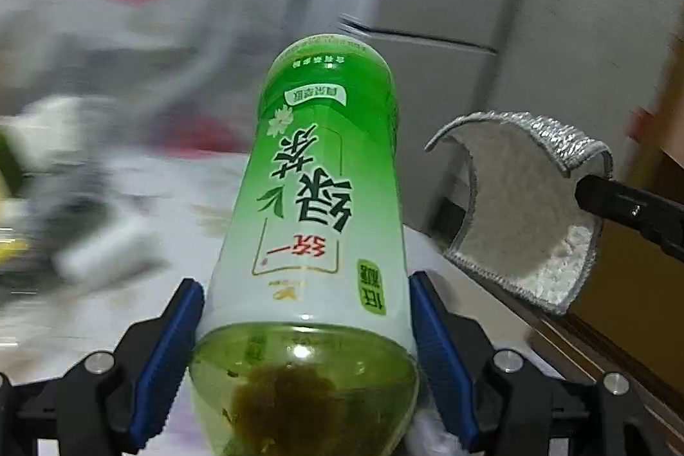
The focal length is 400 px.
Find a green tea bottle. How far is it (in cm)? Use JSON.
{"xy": [302, 371], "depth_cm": 7.8}
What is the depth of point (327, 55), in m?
0.16
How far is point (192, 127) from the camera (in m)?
0.48
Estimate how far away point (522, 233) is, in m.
0.21
